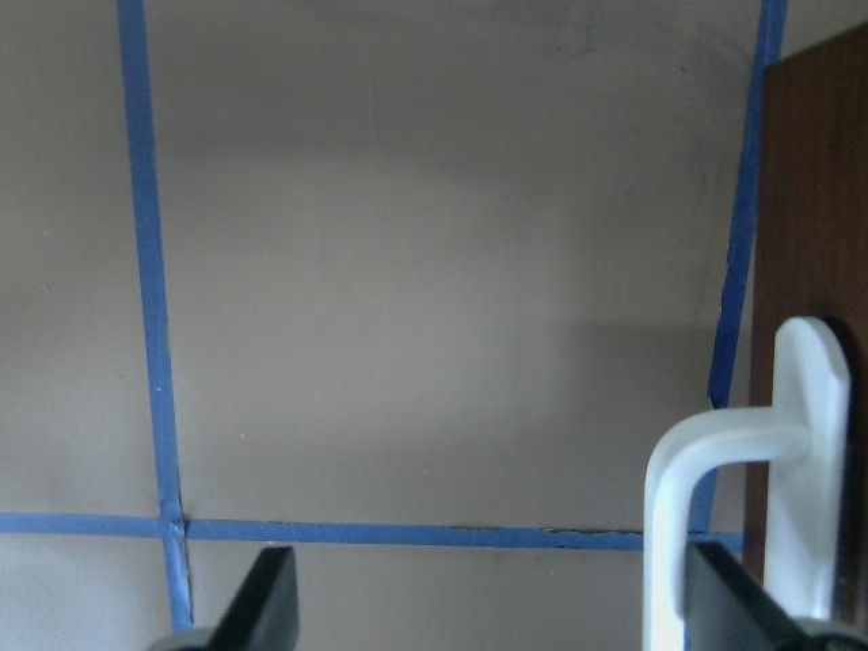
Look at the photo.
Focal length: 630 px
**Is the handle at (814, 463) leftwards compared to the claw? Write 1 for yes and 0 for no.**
0

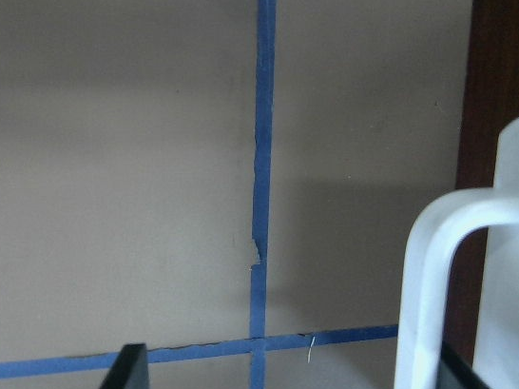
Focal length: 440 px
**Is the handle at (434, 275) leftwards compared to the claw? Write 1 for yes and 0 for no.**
0

